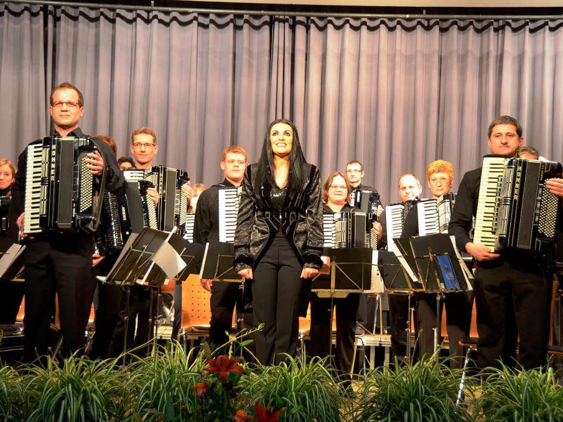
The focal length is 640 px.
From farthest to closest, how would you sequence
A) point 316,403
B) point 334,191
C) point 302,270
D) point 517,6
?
point 517,6 → point 334,191 → point 302,270 → point 316,403

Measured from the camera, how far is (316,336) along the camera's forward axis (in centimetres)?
571

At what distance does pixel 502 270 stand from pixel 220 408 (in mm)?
2499

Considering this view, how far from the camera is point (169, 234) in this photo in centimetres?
464

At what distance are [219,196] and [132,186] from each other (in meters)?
0.77

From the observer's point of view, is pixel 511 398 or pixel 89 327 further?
pixel 89 327

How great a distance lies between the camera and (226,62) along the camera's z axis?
1000 centimetres

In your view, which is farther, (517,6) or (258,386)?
(517,6)

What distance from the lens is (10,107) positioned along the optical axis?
968 cm

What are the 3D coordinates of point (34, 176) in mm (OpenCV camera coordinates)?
(-1639, -230, 4270)

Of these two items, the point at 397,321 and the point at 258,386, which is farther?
the point at 397,321

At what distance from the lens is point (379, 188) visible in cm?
995

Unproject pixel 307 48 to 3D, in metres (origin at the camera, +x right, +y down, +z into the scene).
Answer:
(0.41, -2.54, 10.06)

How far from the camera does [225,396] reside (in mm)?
2555

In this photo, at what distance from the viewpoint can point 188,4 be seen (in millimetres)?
10133

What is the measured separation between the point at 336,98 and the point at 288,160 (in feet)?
18.9

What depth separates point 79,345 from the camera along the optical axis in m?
4.32

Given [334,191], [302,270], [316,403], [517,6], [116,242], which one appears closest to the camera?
[316,403]

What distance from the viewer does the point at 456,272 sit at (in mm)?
4551

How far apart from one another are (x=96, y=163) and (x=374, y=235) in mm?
3220

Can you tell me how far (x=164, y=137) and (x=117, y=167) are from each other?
549 cm

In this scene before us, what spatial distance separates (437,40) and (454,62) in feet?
1.42

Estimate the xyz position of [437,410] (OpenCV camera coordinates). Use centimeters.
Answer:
(73, 93, 300)
